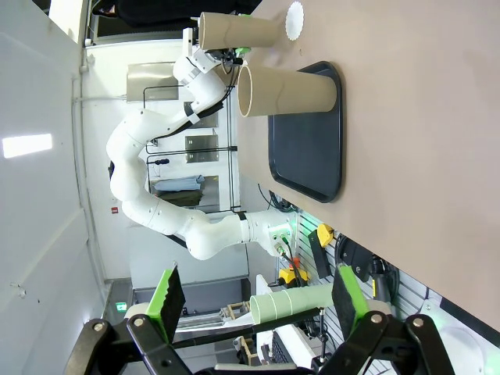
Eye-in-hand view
(1) The cup at <269, 91>: how long?
a) 171 mm b) 267 mm c) 70 mm d) 109 mm
Solution: a
(2) If you measured from the camera, would the black tray at <305, 140> or the cup at <269, 91> be closer?
a) the cup b) the black tray
Solution: a
